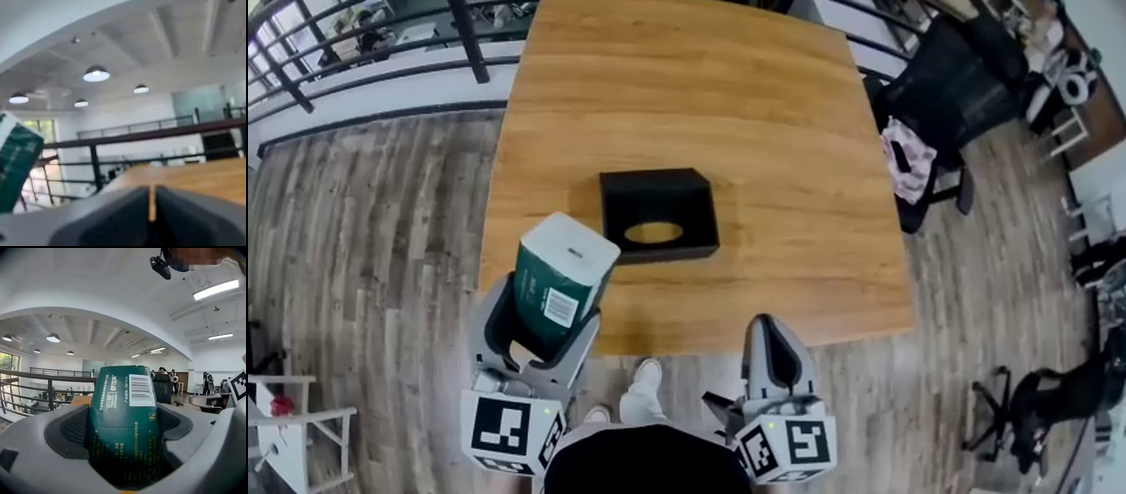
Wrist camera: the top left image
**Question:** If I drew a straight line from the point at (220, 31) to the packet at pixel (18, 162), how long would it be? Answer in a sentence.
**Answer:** The distance separating the point at (220, 31) and the packet at pixel (18, 162) is roughly 19.0 feet.

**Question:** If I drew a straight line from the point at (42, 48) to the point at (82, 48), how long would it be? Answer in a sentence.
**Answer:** The distance separating the point at (42, 48) and the point at (82, 48) is roughly 11.0 feet.

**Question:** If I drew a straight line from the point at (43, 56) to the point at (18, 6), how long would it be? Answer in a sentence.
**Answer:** The distance separating the point at (43, 56) and the point at (18, 6) is roughly 10.8 feet.

